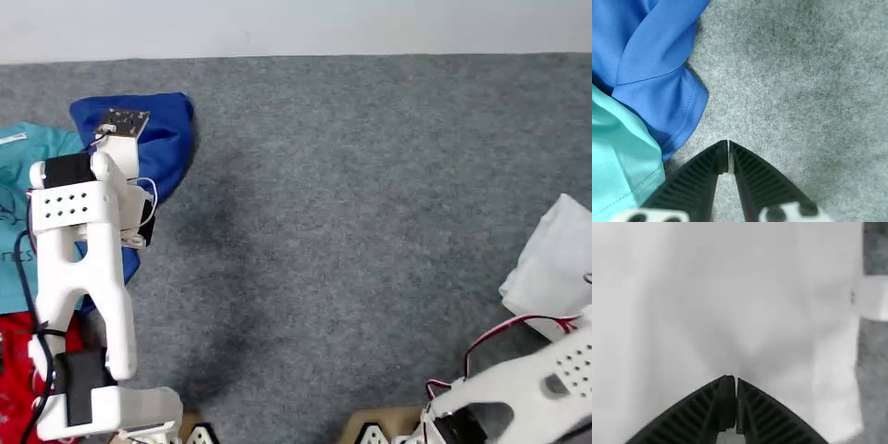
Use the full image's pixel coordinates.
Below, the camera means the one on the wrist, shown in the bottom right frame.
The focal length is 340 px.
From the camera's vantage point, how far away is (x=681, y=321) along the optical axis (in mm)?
141

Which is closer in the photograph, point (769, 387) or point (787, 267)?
point (787, 267)

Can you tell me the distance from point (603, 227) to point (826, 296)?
0.285ft

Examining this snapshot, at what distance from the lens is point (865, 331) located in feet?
0.456

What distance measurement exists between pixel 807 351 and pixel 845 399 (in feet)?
0.112

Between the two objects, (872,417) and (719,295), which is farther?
(872,417)

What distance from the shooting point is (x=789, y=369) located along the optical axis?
14.5cm

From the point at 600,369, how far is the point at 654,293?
0.044m

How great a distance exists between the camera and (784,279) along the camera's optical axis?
0.129 metres

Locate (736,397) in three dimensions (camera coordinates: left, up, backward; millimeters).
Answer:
(1, -23, -124)

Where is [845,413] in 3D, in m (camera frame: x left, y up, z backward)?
(-0.049, -0.038, -0.159)

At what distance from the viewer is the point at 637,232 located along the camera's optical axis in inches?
5.15

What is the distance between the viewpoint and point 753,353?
14.2 cm

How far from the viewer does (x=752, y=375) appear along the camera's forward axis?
0.147 m

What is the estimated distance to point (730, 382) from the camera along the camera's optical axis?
0.128 metres

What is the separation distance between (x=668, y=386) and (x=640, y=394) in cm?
1.4

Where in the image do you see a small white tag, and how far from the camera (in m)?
(878,297), 0.128 m
